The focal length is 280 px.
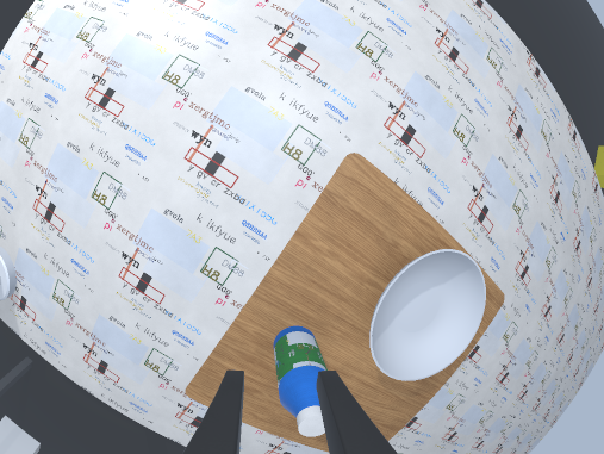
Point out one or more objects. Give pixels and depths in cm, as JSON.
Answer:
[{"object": "bottle", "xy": [299, 377], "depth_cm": 24.6}, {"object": "bowl", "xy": [428, 315], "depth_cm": 37.8}]

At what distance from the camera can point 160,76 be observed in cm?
28.0

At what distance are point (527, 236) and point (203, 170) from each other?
53.3cm

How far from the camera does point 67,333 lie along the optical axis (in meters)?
0.297

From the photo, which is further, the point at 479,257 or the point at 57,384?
the point at 57,384

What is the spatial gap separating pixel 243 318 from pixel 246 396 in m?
0.131

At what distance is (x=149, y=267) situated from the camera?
30.9 centimetres

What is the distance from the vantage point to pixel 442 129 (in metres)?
0.347

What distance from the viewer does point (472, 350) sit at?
1.361 ft

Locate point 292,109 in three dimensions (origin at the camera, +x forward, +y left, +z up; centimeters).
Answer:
(31.3, 0.8, 13.8)

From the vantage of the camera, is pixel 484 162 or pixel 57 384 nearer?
pixel 484 162

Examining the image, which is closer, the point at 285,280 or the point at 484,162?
the point at 285,280

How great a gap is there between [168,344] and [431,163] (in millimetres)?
428

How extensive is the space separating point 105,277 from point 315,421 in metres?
0.303

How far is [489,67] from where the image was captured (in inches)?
13.76

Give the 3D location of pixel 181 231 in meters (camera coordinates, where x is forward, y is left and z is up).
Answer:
(0.311, 0.140, -0.005)

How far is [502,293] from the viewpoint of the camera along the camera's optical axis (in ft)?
1.336

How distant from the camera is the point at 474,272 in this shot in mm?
340
